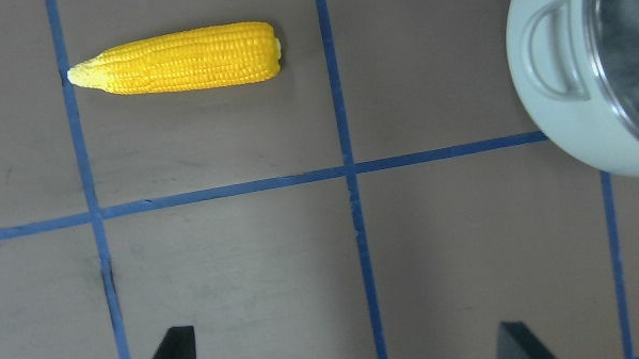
### Is the lid currently positioned right of the claw?
a: Yes
b: No
a

### In the camera view, which way is the corn from the pot located at (574, 20): left or right?
a: right
b: left
b

